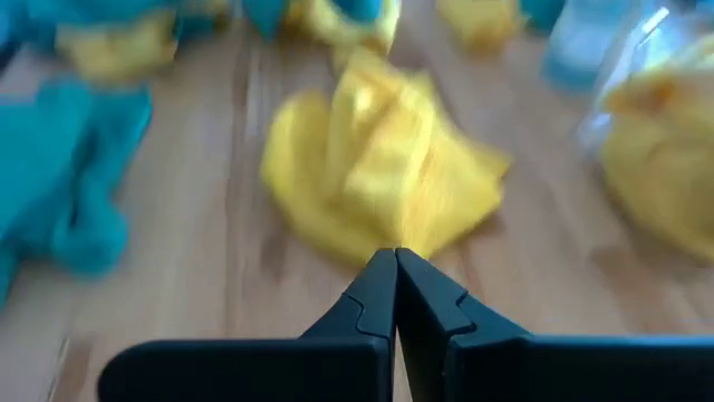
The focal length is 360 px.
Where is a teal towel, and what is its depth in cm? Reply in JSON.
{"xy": [73, 132], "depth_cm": 21.4}
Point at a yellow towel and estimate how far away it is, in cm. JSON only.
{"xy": [380, 180], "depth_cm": 19.8}
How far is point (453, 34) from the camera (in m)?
0.38
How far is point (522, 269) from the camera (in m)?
0.22
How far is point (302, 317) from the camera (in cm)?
20.5
